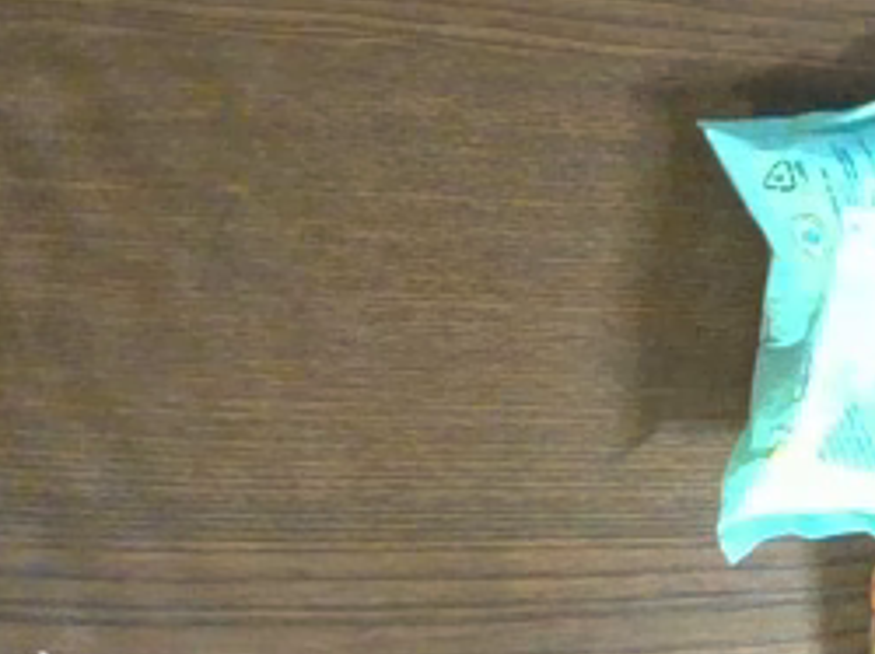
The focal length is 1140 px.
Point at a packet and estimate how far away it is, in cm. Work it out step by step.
Position in the image: (866, 183)
Edges: (844, 112), (874, 534)
Span in pixels = sqrt((874 - 844)^2 + (534 - 112)^2) = 423 px
Real span ≈ 11.0 cm
Depth = focal length * real span / span in pixels = 1140 * 11.0 / 423 = 29.6 cm
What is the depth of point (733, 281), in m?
0.328
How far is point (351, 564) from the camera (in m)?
0.311
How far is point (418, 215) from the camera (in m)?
0.326
